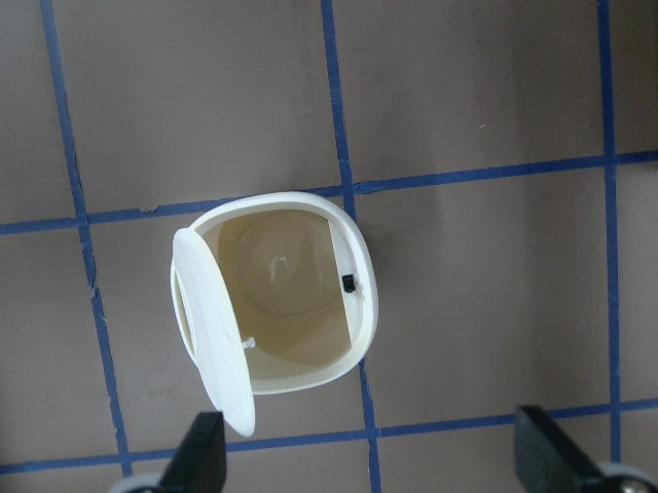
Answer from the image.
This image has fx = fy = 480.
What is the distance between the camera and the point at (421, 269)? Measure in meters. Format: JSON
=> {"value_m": 0.440}
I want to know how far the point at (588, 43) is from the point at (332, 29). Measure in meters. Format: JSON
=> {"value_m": 0.222}
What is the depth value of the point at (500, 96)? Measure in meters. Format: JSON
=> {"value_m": 0.417}
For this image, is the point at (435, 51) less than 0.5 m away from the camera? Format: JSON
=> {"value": true}
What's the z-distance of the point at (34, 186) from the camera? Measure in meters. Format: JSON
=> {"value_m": 0.425}
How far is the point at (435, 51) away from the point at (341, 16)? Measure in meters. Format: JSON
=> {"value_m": 0.086}
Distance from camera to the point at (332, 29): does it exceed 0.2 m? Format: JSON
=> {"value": true}
